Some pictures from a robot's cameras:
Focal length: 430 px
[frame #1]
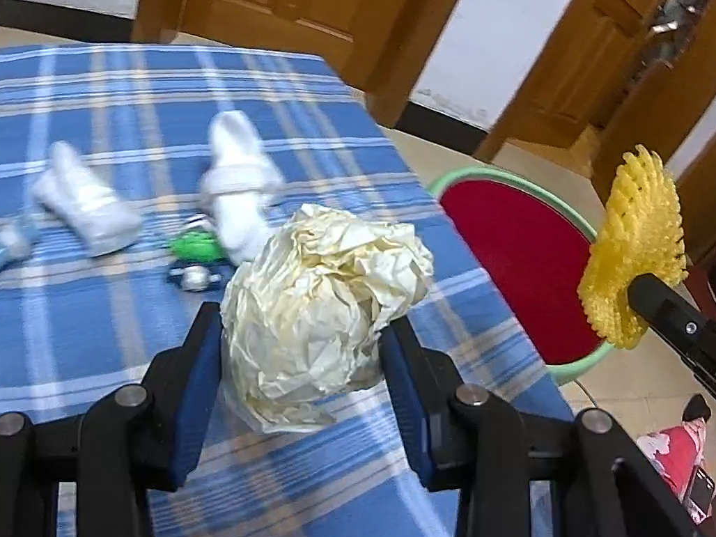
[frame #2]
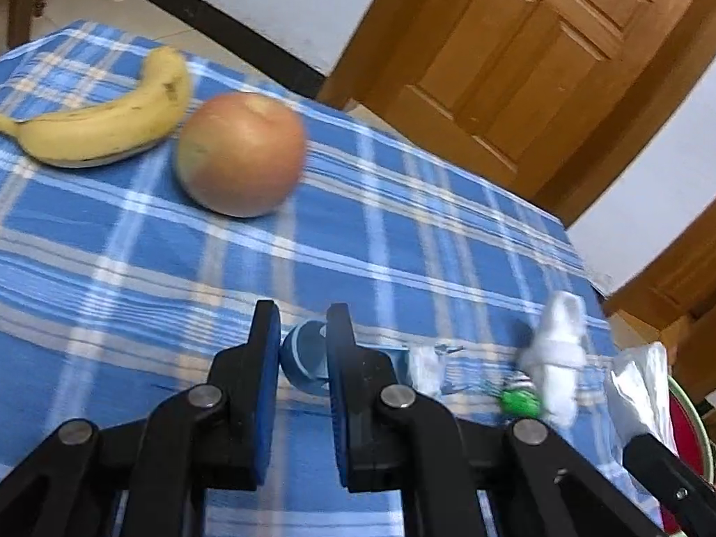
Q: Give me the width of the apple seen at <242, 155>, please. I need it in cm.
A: The apple seen at <242, 155> has a width of 6.8 centimeters.
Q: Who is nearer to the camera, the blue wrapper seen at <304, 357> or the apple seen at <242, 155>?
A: Of the blue wrapper seen at <304, 357> and the apple seen at <242, 155>, nearest the camera position is the blue wrapper.
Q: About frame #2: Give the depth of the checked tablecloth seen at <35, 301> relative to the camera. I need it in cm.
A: The camera sees the checked tablecloth seen at <35, 301> at a depth of 15.4 centimeters.
